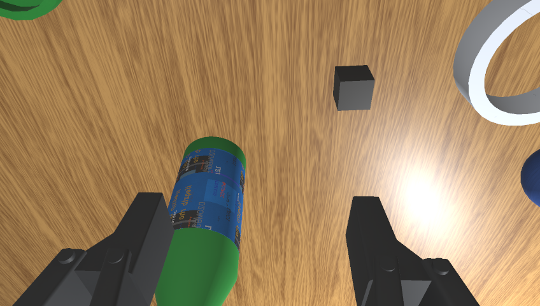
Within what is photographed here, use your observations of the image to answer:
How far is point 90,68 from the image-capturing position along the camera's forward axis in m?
0.24

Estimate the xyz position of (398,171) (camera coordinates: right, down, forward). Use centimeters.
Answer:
(11.5, 1.6, 30.5)

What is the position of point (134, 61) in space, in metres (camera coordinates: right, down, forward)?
(-0.094, -0.064, 0.238)

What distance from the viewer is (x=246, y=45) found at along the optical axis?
231 mm

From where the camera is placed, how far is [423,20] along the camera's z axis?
22.1 centimetres

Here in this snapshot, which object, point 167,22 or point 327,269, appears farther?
point 327,269

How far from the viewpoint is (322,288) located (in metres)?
0.43

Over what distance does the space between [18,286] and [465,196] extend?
52.6cm

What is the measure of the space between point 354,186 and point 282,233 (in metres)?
0.10

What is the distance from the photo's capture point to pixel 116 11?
216 mm

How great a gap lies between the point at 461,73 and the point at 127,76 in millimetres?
232

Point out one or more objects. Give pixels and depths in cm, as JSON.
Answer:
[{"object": "cube", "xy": [353, 87], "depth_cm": 22.6}, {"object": "bottle", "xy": [204, 225], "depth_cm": 21.0}]

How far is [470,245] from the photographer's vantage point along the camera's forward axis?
37.6cm

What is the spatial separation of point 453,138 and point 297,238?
0.18m

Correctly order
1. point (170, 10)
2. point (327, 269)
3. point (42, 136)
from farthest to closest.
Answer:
1. point (327, 269)
2. point (42, 136)
3. point (170, 10)

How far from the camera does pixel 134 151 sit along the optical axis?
0.29 m

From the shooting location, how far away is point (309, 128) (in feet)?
0.90

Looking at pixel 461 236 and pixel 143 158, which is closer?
pixel 143 158
